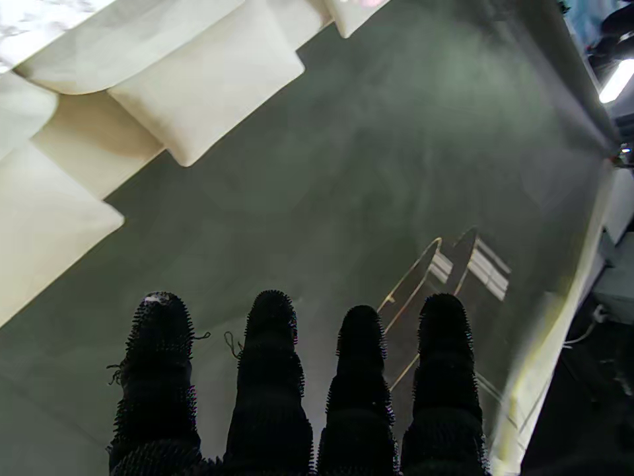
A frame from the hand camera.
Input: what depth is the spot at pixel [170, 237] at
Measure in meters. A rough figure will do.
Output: about 0.56 meters
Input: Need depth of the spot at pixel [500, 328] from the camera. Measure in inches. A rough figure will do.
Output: about 31 inches
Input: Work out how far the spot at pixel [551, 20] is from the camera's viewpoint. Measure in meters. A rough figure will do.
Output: about 0.98 meters
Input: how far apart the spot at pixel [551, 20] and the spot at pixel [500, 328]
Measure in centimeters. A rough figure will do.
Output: about 88 centimeters
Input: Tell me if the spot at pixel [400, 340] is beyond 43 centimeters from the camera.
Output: yes
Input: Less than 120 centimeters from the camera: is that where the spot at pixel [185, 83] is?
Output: yes
